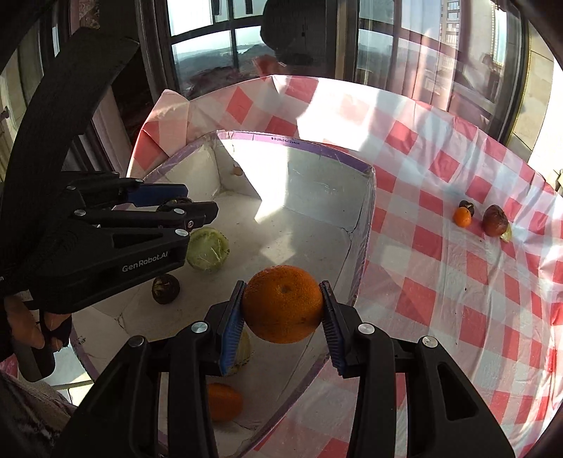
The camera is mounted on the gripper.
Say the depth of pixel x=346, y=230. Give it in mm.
307 mm from the camera.
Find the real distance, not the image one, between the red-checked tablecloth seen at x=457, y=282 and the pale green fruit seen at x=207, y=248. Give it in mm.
It's about 369 mm.
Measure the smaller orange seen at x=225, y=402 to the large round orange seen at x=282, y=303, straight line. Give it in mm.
The distance is about 145 mm.
